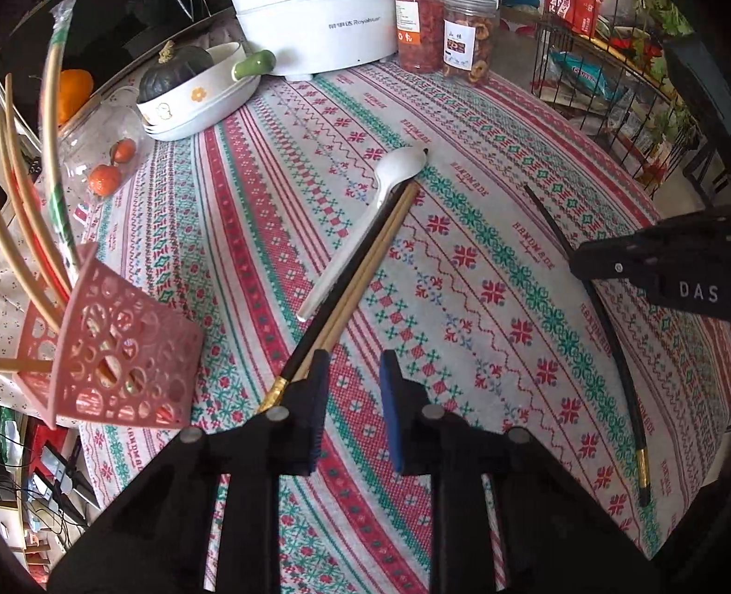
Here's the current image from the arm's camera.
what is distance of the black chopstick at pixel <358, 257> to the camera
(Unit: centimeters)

16.8cm

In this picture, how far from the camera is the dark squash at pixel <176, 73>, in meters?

0.183m

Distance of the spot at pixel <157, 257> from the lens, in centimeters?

18.5cm

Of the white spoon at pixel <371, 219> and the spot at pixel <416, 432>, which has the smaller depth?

the spot at pixel <416, 432>

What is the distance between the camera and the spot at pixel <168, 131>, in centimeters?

22.4cm

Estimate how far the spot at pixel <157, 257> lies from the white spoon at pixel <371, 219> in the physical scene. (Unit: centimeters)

17.3cm

